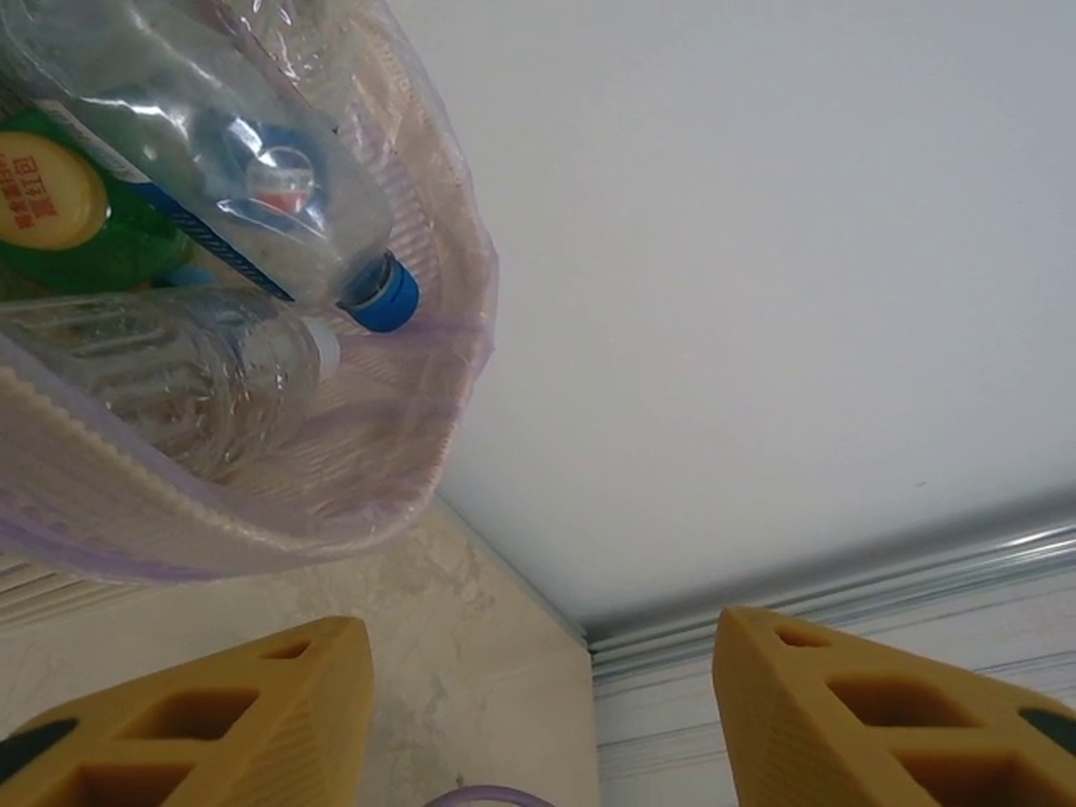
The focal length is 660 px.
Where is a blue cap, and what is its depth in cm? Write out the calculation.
Pixel: (394, 306)
Edge pixels: (363, 325), (411, 273)
Size in pixels = √((411 − 363)² + (325 − 273)²) = 71 px
True size ≈ 3.0 cm
Distance from the camera = focal length × true size / size in pixels = 660 × 3.0 / 71 = 27.9 cm
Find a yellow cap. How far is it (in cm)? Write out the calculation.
Pixel: (54, 202)
Edge pixels: (54, 143), (54, 249)
Size in pixels = 249 − 143 = 106 px
True size ≈ 2.8 cm
Distance from the camera = focal length × true size / size in pixels = 660 × 2.8 / 106 = 17.4 cm
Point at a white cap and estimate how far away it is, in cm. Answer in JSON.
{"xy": [320, 328], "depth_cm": 27.2}
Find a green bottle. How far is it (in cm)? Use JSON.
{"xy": [79, 234], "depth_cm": 18.2}
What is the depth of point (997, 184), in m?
0.601
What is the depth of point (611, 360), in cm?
73.8
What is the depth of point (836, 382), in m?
0.759
